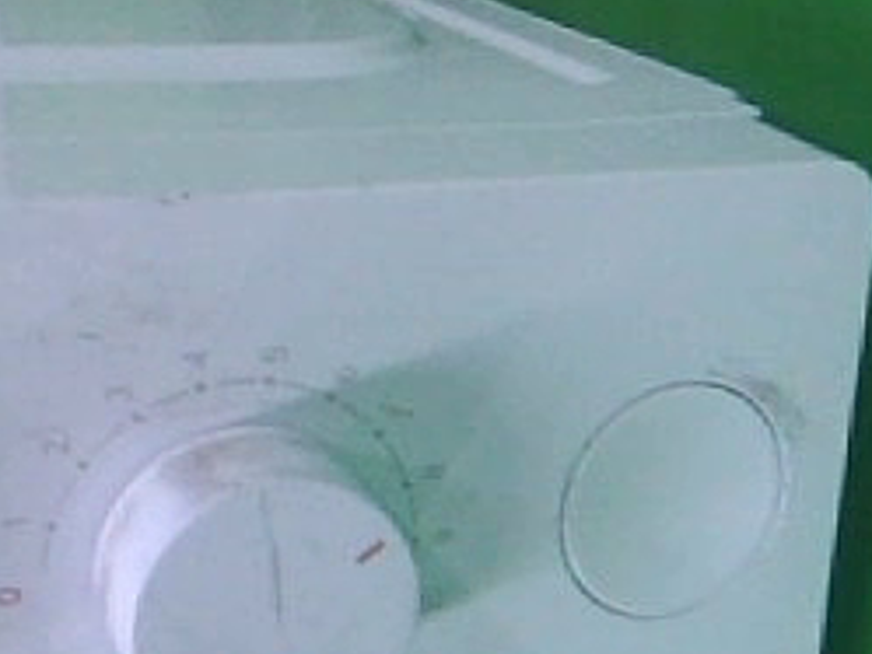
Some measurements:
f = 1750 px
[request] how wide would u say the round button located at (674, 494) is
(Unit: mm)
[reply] 36 mm wide.
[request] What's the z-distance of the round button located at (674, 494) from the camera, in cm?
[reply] The camera is 24.2 cm from the round button located at (674, 494).
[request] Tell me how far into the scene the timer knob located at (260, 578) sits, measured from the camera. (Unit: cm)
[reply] Maybe 20.5 cm.
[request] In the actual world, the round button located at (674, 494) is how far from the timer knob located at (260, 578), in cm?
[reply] About 6.5 cm apart.
